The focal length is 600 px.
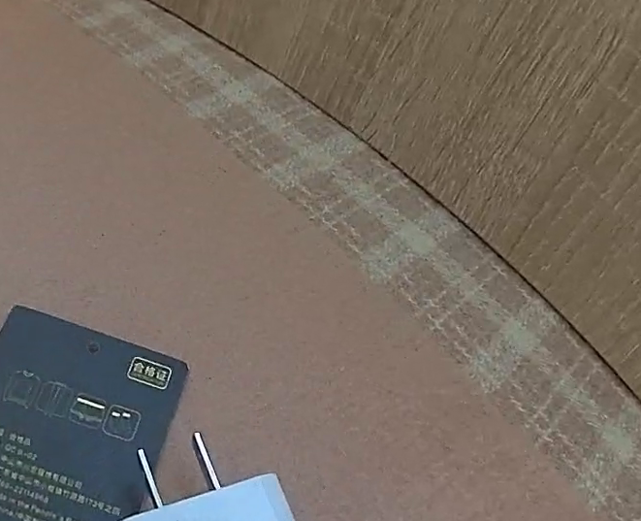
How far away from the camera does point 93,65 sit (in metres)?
0.24

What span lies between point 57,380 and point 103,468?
2.7cm

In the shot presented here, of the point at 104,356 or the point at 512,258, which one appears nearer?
the point at 104,356

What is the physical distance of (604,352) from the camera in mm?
188

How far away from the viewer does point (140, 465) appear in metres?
0.12

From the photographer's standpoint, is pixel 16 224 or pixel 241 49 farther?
pixel 241 49

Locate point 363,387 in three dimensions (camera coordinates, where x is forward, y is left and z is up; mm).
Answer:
(157, -12, -33)

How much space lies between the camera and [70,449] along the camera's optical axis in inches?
4.86

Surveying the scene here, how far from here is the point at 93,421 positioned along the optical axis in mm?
130

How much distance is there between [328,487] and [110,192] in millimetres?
115

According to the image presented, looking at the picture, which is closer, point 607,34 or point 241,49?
point 607,34

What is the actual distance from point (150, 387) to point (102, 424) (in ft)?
0.05

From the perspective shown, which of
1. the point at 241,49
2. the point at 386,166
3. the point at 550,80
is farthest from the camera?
the point at 241,49

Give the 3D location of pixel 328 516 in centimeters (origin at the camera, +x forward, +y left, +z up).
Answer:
(12.9, -0.3, -5.9)

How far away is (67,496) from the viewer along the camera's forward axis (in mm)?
116

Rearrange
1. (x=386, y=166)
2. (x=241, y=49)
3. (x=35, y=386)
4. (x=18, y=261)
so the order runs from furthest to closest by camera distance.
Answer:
(x=241, y=49)
(x=386, y=166)
(x=18, y=261)
(x=35, y=386)

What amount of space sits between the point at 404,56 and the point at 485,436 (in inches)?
5.36

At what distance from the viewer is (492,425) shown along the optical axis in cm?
15.9

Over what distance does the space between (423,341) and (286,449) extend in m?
0.06

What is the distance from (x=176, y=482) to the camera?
12.6 centimetres

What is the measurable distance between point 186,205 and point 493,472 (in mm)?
122

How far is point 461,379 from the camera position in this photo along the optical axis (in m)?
0.17

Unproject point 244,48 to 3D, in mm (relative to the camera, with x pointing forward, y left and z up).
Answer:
(261, 31, 98)
